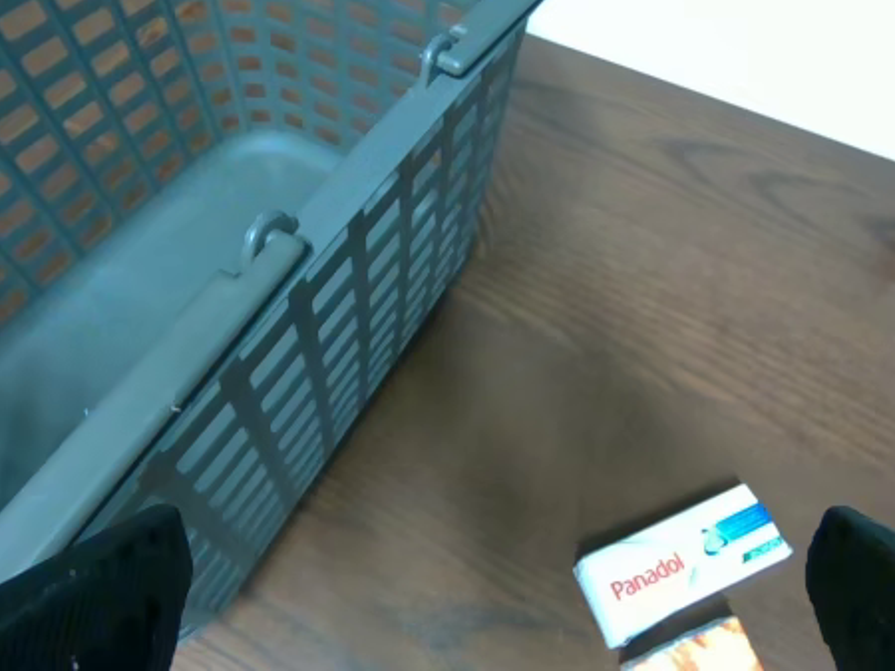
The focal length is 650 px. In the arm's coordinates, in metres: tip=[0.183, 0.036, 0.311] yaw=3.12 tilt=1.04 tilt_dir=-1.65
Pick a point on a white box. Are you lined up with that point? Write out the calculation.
White box: pixel (655, 572)
Going straight down, the gripper lands: below the picture
Error right in the picture ~ 0.128 m
Error up in the picture ~ 0.060 m
Picture right, in the arm's axes = (cos(yaw), sin(yaw)) = (cos(3.12), sin(3.12)) = (-1.000, 0.022)
Picture up, in the arm's axes = (-sin(yaw), cos(yaw)) = (-0.022, -1.000)
Move = error right * picture right + error up * picture up = 0.128 * (-1.000, 0.022) + 0.060 * (-0.022, -1.000) = (-0.129, -0.057) m
Target = tip + move = (0.183, 0.036) + (-0.129, -0.057) = (0.054, -0.021) m
Distance to move = sqrt((-0.129)**2 + (-0.057)**2) = 0.141 m
Lined up (within 0.02 m)? 0.141 >= 0.02, so no
